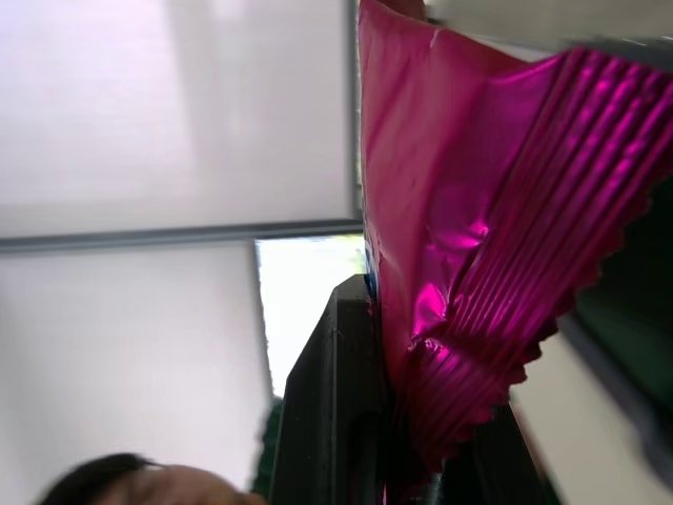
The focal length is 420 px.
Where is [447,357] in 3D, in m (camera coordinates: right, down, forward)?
(0.015, 0.014, 0.057)

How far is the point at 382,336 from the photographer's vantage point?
68mm

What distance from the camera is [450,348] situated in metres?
0.057

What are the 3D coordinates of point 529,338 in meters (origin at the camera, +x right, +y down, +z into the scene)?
(0.025, 0.011, 0.054)

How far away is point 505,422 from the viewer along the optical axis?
0.063 metres

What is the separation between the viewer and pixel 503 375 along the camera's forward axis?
55mm

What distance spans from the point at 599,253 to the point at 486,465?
0.033 metres

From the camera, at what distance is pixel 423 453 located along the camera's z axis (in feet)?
0.198

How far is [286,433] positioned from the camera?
0.059 m

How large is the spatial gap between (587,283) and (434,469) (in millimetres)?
34

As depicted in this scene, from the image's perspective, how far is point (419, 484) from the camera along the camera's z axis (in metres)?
0.062

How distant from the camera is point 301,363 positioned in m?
0.068

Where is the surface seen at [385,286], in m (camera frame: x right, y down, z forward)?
(0.008, 0.005, 0.067)

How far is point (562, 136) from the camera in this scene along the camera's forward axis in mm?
48
